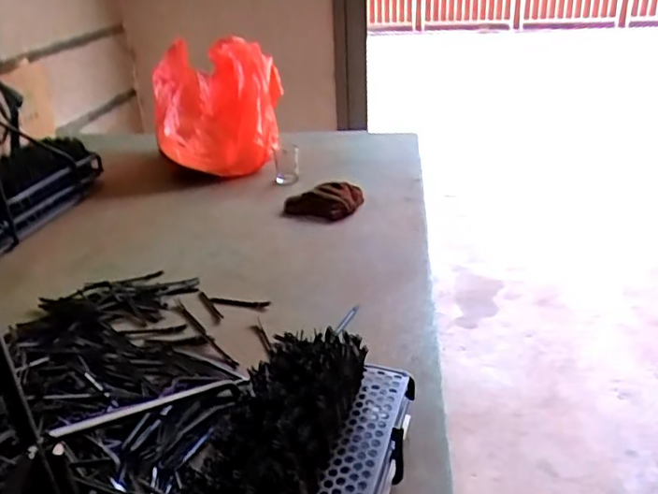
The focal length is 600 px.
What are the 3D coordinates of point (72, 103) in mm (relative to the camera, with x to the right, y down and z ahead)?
(-690, -386, 1607)

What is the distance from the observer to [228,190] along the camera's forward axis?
1.156 meters

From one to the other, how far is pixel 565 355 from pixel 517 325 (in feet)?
0.505

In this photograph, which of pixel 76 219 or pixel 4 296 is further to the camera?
pixel 76 219

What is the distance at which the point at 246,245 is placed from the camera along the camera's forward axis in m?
0.947

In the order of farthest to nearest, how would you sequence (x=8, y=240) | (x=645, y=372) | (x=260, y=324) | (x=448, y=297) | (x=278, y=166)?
(x=448, y=297) > (x=645, y=372) > (x=278, y=166) > (x=8, y=240) > (x=260, y=324)

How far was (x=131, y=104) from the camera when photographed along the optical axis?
74.66 inches

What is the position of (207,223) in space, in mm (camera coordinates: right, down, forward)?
(-204, -40, 1007)

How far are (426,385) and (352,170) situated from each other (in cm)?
63.8

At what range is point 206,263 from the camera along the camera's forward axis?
0.913 m

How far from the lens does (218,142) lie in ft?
3.952

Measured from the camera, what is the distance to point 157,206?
3.576ft

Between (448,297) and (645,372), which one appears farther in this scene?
(448,297)

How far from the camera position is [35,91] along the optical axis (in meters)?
1.268

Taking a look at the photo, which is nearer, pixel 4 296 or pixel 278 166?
pixel 4 296

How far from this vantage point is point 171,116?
3.927 feet

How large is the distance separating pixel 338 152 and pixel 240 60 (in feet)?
0.914

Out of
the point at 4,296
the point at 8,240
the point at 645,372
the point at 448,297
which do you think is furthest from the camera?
the point at 448,297

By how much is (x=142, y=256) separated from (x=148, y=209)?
134 millimetres

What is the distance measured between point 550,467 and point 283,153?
845 millimetres

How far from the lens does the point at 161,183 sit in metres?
1.194

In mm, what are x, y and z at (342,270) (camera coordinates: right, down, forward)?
(21, 36, 903)

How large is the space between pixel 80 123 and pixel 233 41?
2.126ft
